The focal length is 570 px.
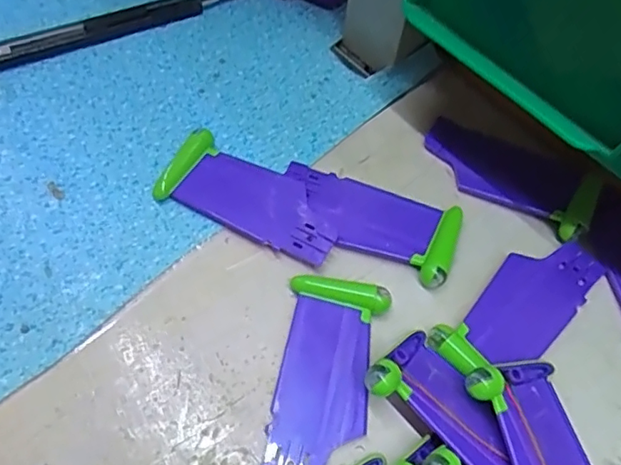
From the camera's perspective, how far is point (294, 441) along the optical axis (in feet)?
0.744

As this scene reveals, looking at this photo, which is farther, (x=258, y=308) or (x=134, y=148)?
(x=134, y=148)

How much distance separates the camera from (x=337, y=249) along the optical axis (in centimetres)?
26.8

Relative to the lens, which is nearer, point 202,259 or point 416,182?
point 202,259

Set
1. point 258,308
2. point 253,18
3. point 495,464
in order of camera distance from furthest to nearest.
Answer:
point 253,18
point 258,308
point 495,464

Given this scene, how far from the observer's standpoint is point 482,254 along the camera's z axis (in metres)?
0.278

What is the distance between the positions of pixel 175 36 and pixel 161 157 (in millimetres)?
89

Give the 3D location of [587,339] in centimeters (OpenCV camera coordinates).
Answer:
(12.4, 4.8, 25.6)

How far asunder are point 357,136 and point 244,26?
0.103 meters

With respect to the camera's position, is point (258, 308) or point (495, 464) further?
point (258, 308)

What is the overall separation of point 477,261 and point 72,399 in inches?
7.49

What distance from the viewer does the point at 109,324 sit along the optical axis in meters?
0.249

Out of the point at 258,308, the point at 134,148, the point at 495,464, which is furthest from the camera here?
the point at 134,148

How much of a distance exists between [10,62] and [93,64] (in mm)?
44

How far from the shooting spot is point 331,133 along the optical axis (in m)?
0.308

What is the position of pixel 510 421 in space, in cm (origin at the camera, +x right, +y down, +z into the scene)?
(7.7, 7.3, 22.1)

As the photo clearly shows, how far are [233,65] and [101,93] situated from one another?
0.244ft

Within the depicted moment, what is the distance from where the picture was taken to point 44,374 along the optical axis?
0.236 meters

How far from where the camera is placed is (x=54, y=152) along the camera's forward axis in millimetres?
290

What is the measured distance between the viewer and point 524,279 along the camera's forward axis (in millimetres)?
267

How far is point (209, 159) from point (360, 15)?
12.3 centimetres

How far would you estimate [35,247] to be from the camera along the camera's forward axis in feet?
0.863

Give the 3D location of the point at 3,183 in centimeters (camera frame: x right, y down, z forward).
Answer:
(-15.0, -2.4, 28.0)
